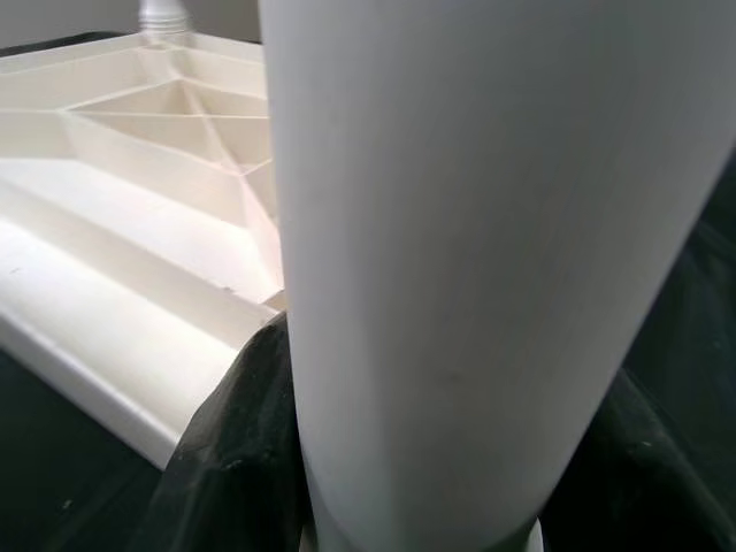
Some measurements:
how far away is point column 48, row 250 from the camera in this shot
7.7 inches
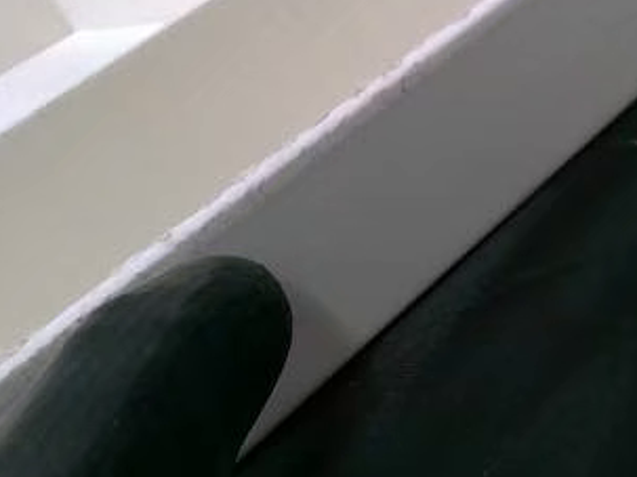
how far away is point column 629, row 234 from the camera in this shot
4.8 inches
